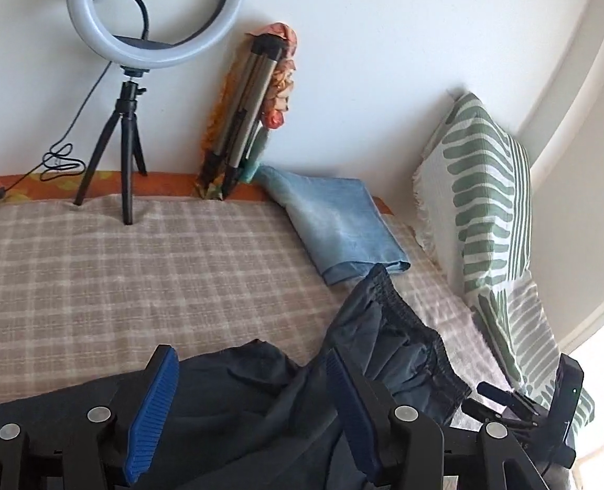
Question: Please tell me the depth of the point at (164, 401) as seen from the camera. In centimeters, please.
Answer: Approximately 8.7 cm

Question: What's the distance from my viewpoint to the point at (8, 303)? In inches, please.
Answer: Approximately 9.8 in

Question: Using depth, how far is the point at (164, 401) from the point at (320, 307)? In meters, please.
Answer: Approximately 0.406 m

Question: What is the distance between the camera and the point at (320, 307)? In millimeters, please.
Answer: Approximately 484 mm

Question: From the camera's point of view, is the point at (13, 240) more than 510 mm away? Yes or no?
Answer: No

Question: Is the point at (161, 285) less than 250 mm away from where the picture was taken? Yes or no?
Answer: No

